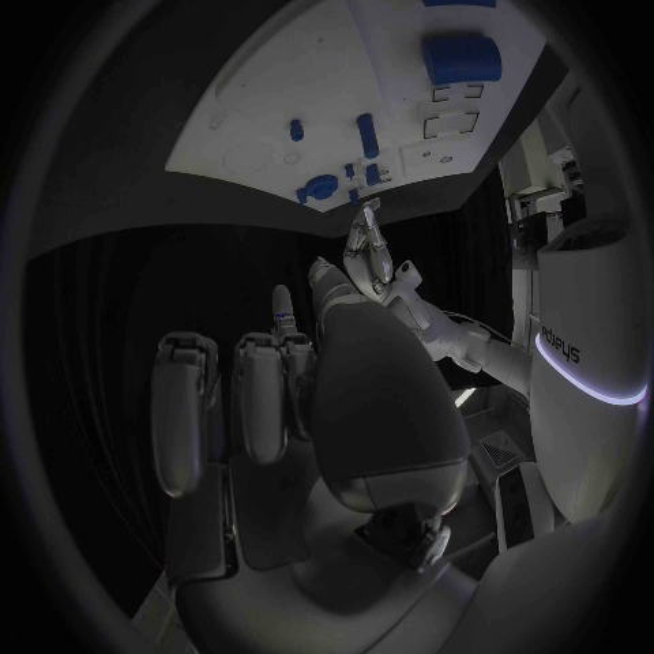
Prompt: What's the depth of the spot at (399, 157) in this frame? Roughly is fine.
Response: 23 centimetres

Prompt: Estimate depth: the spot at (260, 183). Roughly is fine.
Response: 25 centimetres

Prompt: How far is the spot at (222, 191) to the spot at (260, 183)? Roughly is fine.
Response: 6 centimetres

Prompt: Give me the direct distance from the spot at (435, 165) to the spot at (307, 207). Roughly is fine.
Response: 30 centimetres

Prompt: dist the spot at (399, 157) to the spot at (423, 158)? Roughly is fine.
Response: 4 centimetres

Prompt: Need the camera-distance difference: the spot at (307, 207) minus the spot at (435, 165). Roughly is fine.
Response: 17 centimetres

